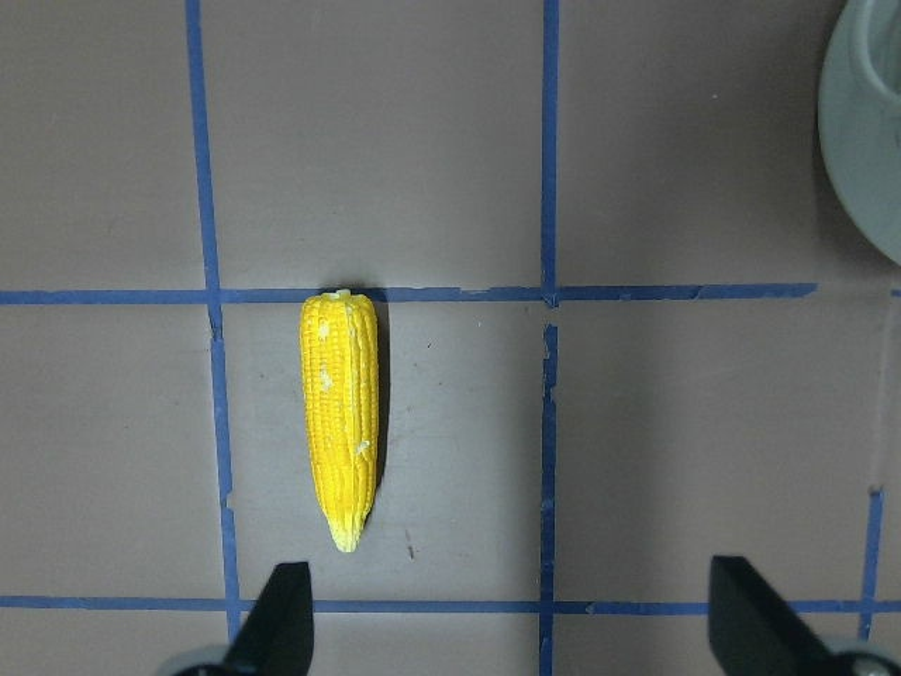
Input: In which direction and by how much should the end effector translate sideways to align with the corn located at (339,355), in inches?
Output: left 3.4 in
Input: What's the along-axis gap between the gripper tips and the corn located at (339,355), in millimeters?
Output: 265 mm
